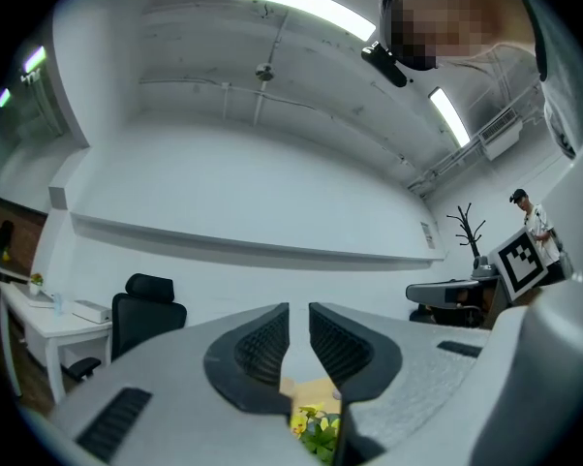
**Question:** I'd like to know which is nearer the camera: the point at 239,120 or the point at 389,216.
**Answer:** The point at 239,120.

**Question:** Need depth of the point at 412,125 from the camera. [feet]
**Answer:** Approximately 5.3 feet.

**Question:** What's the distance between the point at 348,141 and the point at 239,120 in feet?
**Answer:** Approximately 5.2 feet.

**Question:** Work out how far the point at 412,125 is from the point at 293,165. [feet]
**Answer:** Approximately 7.1 feet.

